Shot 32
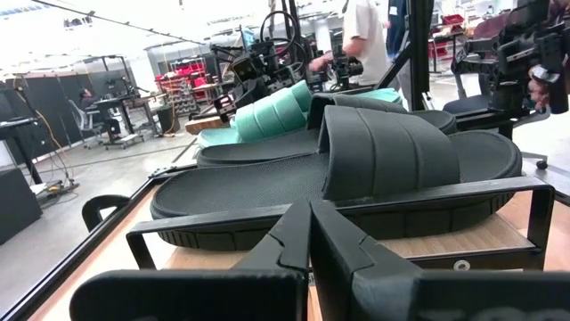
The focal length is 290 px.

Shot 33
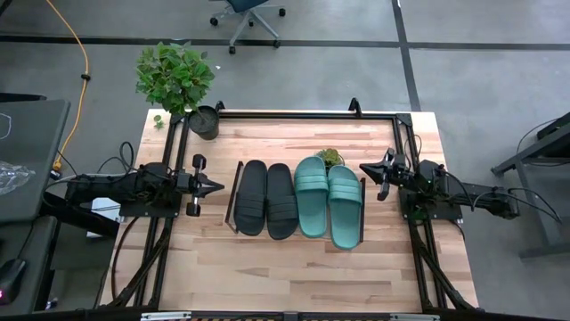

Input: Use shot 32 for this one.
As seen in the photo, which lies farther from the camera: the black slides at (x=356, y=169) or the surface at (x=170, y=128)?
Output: surface at (x=170, y=128)
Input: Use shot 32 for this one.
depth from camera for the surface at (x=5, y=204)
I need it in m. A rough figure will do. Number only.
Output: 2.8
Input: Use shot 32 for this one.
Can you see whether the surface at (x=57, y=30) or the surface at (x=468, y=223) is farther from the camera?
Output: surface at (x=57, y=30)
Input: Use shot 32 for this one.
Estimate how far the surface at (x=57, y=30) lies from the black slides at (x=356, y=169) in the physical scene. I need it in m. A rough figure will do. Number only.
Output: 6.2
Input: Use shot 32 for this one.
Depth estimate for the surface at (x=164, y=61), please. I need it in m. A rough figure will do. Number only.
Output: 5.3
